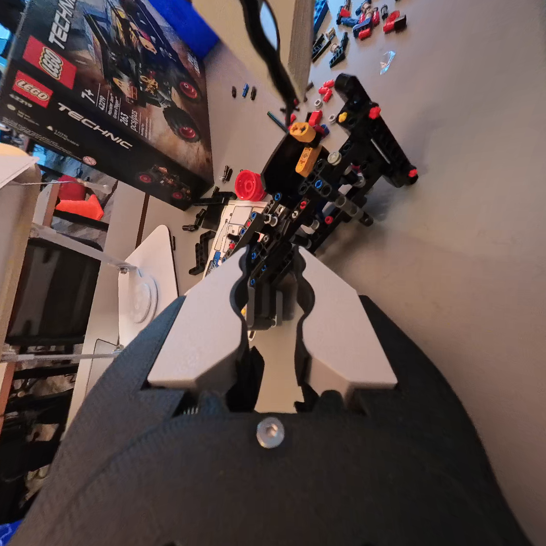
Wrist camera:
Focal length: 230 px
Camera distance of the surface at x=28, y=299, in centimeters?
100.8 centimeters
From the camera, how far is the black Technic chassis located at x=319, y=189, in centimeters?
13.6 centimeters
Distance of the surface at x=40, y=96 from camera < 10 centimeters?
No
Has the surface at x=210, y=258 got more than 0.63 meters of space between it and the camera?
No
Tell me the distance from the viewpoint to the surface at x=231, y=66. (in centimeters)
34.5 centimeters
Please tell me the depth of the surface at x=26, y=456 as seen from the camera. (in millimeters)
1258 millimeters
